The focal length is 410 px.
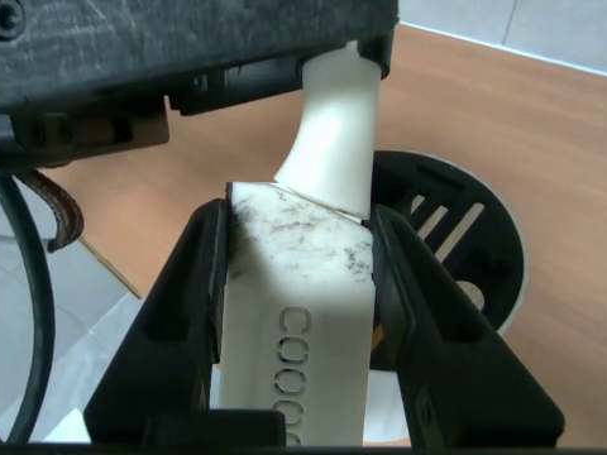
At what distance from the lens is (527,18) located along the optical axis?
1.797ft

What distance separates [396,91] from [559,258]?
332mm

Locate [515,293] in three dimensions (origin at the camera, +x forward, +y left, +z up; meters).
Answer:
(0.221, -0.108, -0.034)

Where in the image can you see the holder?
[459, 240]

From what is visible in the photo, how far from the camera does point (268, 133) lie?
0.625 m

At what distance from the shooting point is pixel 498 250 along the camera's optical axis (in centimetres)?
23.3

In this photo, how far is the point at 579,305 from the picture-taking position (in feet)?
1.339

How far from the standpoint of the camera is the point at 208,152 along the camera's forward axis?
24.33 inches

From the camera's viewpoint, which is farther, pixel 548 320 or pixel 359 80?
pixel 548 320

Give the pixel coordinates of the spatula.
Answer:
(299,303)

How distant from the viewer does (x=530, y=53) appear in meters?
0.588

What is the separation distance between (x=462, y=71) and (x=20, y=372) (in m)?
1.325

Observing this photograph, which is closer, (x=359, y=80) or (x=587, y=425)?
(x=359, y=80)

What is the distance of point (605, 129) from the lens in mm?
532

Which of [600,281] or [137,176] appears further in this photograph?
[137,176]

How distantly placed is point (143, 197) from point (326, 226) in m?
0.509

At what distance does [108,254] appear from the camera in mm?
517

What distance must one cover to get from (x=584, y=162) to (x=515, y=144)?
0.252 ft

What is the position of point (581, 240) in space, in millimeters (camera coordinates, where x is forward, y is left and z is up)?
(450, -287, -14)
